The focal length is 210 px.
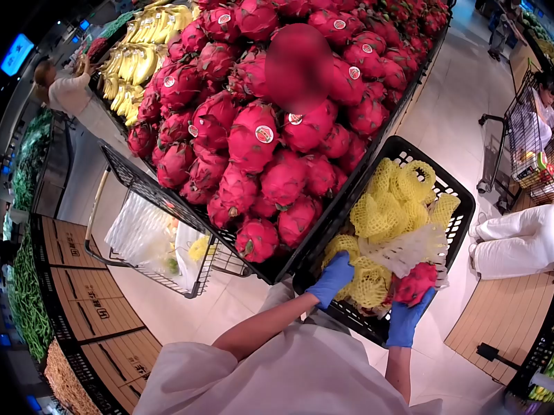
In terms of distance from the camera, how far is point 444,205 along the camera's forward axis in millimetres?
453

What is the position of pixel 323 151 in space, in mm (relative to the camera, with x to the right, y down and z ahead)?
(92, -113, 414)

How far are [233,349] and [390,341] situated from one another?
32.4 cm

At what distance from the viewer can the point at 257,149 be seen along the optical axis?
0.313m

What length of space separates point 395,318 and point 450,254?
240 millimetres

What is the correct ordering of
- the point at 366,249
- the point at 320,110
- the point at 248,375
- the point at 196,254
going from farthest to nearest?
the point at 196,254 > the point at 366,249 > the point at 320,110 > the point at 248,375

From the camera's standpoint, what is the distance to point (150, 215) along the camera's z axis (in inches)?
32.58

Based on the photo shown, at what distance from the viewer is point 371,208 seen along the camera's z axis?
46.2 cm

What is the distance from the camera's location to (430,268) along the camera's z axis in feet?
1.146

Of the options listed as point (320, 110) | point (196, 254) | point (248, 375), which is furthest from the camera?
point (196, 254)

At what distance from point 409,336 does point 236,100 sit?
2.169ft

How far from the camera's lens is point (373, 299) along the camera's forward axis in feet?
1.359

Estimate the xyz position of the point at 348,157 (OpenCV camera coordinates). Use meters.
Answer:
(0.165, -0.117, 0.464)

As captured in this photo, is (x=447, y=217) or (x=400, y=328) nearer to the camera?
(x=400, y=328)

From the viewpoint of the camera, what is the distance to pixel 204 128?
0.343 metres

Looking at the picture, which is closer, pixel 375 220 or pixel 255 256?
pixel 255 256

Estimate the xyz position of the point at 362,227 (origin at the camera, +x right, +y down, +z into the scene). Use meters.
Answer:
(0.227, 0.052, 0.533)

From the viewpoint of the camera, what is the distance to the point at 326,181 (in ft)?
1.346

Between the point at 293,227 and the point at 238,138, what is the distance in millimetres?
192

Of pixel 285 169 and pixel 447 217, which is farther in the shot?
pixel 447 217

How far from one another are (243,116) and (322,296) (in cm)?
35.1

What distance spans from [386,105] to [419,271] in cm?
44.3

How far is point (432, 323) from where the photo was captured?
3.765 ft
